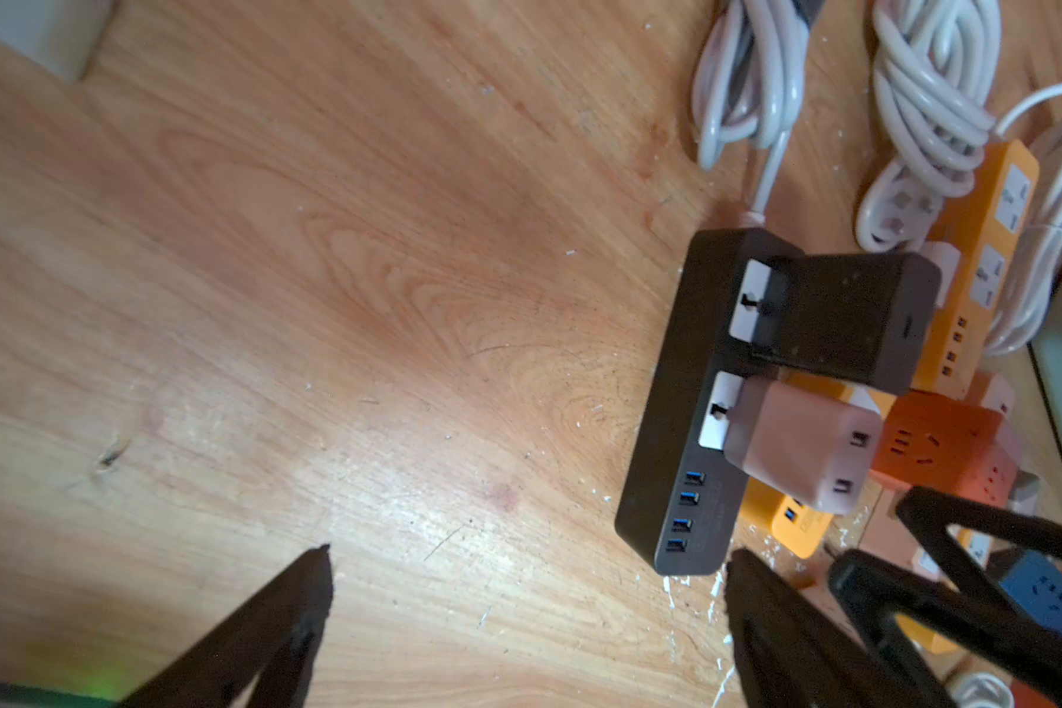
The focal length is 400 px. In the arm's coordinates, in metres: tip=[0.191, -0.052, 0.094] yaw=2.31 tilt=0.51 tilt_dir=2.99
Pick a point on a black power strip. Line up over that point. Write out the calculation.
Black power strip: pixel (668, 442)
Where the gripper would land: (446, 439)
Offset right in the picture: about 0.103 m
Offset up in the picture: about -0.010 m
Picture right, in the arm's axes = (cos(yaw), sin(yaw)) = (cos(2.31), sin(2.31)) = (-0.674, 0.739)
Picture up, in the arm's axes = (-sin(yaw), cos(yaw)) = (-0.739, -0.674)
Move = offset right * picture right + offset up * picture up = 0.103 * (-0.674, 0.739) + (-0.010) * (-0.739, -0.674) = (-0.062, 0.083) m
Target = tip + move = (0.191, -0.052) + (-0.062, 0.083) = (0.129, 0.031) m
Distance to move = sqrt((-0.062)^2 + 0.083^2) = 0.104 m
Lined up to begin with (within 0.02 m)? 0.104 >= 0.02, so no
